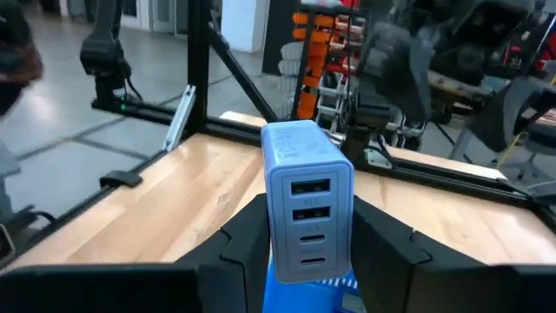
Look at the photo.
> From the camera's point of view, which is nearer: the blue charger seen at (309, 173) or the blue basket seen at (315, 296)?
the blue charger
